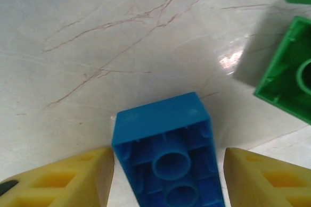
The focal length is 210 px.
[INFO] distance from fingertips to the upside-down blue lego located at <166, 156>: 18 millimetres
